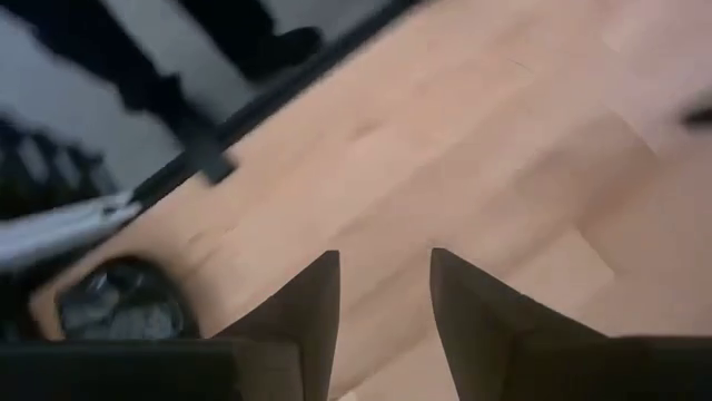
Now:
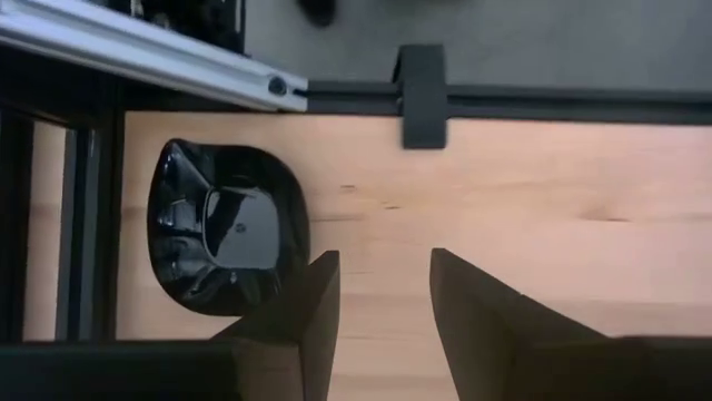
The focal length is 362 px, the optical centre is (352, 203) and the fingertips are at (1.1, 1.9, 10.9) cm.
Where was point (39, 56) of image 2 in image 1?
out of view
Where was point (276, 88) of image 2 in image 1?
[109, 211]
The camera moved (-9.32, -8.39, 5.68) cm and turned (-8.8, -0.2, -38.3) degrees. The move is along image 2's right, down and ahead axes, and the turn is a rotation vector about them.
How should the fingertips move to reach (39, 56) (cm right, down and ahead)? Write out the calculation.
Match in image 1: out of view, so can't triangulate
Depth by eye: about 15.6 cm
Right of the camera = (x - centre x) * depth / focal length = (39 - 352) * 15.6 / 362 = -13.5 cm
Down from the camera = (y - centre y) * depth / focal length = (56 - 203) * 15.6 / 362 = -6.3 cm
Offset = (right, down, depth) - fingertips = (-13.5, -6.3, 15.6) - (1.1, 1.9, 10.9) = (-14.6, -8.2, 4.7) cm
Would the fingertips close on that exact spot? no
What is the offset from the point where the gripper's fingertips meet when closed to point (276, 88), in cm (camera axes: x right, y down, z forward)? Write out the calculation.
Match in image 1: (109, 211)
Lens distortion: small
Without the rotation = (109, 211) rotated by (8.8, 0.2, 38.3) degrees = (168, 0)
Shift in x = 168 - 276 = -108 px
Pixels from centre = 168 - 352 = -184 px
Depth = (focal length * move right - pixels from centre * move ahead) / shift = (362 * (-9.32) - (-184) * 5.68) / (-108) = (-3373.84 - (-1045.12)) / (-108) = -2328.72 / (-108) = 21.6 cm
Right of the camera = (x - centre x) * depth / focal length = (276 - 352) * 21.6 / 362 = -4.5 cm
Down from the camera = (y - centre y) * depth / focal length = (88 - 203) * 21.6 / 362 = -6.9 cm
Offset = (right, down, depth) - fingertips = (-4.5, -6.9, 21.6) - (1.1, 1.9, 10.9) = (-5.6, -8.8, 10.7) cm
Would the fingertips close on that exact spot? no
